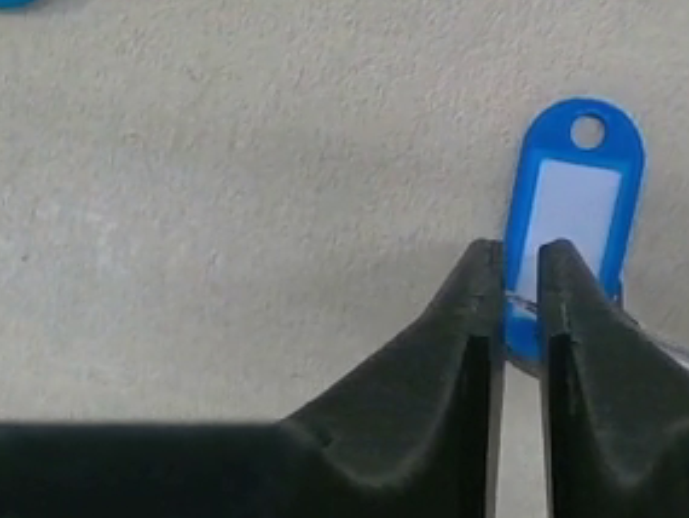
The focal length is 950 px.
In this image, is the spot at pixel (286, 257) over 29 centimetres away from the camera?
nope

